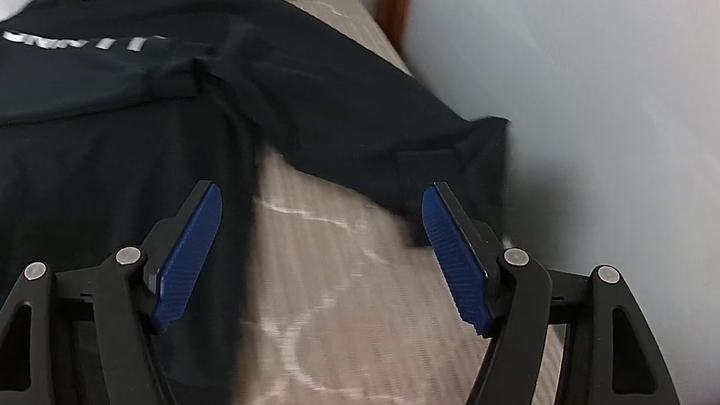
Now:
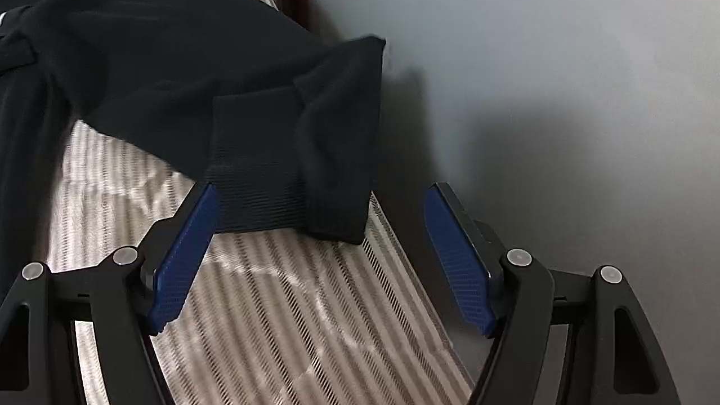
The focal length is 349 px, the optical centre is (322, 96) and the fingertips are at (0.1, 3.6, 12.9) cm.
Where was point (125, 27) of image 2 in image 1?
[299, 81]
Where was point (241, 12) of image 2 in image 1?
[393, 81]
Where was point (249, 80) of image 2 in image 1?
[420, 142]
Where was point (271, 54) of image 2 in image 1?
[427, 121]
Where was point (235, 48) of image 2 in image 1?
[398, 112]
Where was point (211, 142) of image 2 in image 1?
[403, 185]
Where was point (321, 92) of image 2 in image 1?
[475, 157]
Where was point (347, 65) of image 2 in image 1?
[490, 139]
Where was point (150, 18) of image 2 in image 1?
[317, 75]
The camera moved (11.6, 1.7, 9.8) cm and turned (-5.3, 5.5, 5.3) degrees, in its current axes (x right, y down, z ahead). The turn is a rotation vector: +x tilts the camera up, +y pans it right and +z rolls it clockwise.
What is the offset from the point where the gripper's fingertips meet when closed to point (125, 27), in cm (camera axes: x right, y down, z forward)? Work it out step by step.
Match in image 1: (299, 81)
Lens distortion: too large to triangulate
Estimated depth ≈ 27.8 cm
Right of the camera ≈ -18.0 cm
Down from the camera ≈ -6.3 cm
From the fingertips = (right, down, depth) − fingertips = (-18.0, -6.3, 27.8) − (0.1, 3.6, 12.9) = (-18.1, -9.9, 14.9) cm
Between the fingers? no
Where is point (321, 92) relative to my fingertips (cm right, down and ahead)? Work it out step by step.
Match in image 1: (475, 157)
Lens distortion: too large to triangulate
Estimated depth ≈ 21.1 cm
Right of the camera = (x − centre x) × depth ÷ focal length = (321 − 322) × 21.1 ÷ 349 = -0.1 cm
Down from the camera = (y − centre y) × depth ÷ focal length = (92 − 96) × 21.1 ÷ 349 = -0.2 cm
From the fingertips = (right, down, depth) − fingertips = (-0.1, -0.2, 21.1) − (0.1, 3.6, 12.9) = (-0.2, -3.8, 8.2) cm
Between the fingers? no
